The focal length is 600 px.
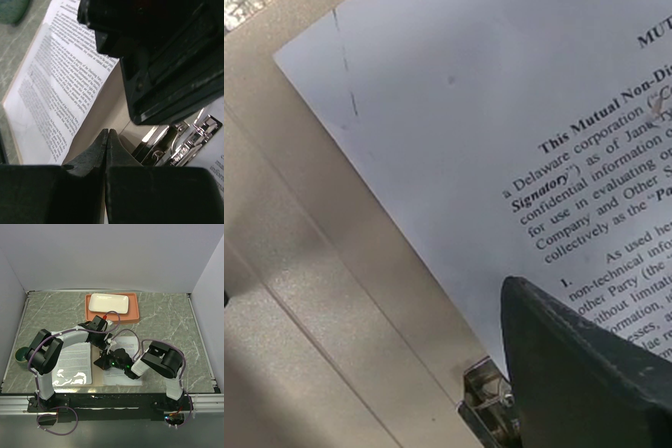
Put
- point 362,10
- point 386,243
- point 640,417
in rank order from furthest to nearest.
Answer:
1. point 386,243
2. point 362,10
3. point 640,417

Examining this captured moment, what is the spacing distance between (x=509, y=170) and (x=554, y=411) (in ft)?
0.189

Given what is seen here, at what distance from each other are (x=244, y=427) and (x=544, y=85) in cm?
12.2

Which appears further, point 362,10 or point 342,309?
point 342,309

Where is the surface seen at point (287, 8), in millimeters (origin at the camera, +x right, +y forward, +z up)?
(-34, 122, 46)

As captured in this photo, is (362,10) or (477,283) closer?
(362,10)

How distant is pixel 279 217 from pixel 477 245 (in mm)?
48

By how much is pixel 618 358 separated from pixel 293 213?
8.1 centimetres

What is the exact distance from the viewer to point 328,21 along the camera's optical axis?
125 mm

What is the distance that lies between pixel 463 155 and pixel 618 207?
40 mm

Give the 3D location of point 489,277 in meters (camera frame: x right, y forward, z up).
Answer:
(0.010, 0.153, -0.013)

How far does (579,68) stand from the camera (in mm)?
134

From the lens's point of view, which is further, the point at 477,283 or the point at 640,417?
the point at 477,283

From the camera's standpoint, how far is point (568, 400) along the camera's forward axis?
0.099 metres

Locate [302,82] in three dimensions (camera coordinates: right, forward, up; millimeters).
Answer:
(-32, 129, 31)

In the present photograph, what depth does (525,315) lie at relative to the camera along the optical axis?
0.416 ft

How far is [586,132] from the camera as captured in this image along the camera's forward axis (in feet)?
0.460

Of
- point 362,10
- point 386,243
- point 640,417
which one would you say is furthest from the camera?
point 386,243

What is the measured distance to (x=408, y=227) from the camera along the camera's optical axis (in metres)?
0.145

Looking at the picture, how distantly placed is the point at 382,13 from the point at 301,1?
0.017 metres

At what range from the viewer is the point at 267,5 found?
0.401 ft

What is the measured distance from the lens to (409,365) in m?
0.161

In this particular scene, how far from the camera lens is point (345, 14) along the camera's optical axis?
12.4 centimetres
